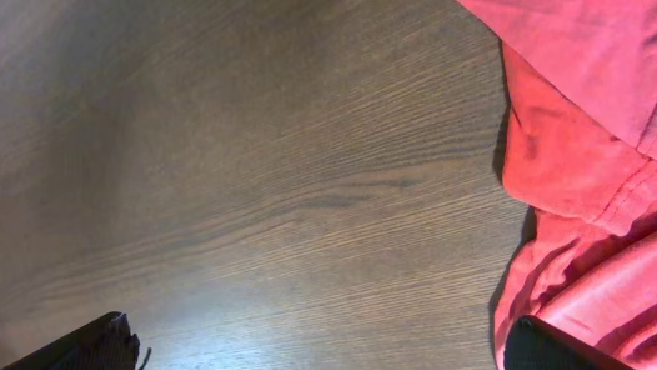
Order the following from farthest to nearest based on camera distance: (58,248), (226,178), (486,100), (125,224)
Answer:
(58,248) → (125,224) → (226,178) → (486,100)

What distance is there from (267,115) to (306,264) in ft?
0.419

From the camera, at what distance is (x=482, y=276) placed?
29.0cm

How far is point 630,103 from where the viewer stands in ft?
0.764

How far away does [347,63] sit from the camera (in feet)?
0.982

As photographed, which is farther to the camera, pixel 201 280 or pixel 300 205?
pixel 201 280

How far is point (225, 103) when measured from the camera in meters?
0.344

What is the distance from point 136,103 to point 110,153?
0.213ft

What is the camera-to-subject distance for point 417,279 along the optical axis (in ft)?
1.010

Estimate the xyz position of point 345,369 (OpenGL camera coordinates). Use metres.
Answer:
(0.014, -0.158, -0.345)

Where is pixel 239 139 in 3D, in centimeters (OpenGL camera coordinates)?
(-7.6, 3.9, -34.5)

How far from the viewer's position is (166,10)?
13.84 inches

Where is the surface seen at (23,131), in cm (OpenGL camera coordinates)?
(-35.1, 6.1, -45.3)

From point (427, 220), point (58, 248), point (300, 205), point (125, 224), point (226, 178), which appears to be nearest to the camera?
point (427, 220)

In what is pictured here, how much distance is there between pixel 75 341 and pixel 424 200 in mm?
251

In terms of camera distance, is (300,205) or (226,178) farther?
(226,178)

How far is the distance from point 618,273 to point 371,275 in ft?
0.530

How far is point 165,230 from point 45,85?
21.2 cm

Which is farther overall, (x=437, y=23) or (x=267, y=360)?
(x=267, y=360)

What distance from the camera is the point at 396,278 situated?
1.031ft

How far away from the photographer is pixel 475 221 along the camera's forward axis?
0.935ft

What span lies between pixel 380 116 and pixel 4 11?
43.7cm

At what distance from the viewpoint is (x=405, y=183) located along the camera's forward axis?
29.9cm
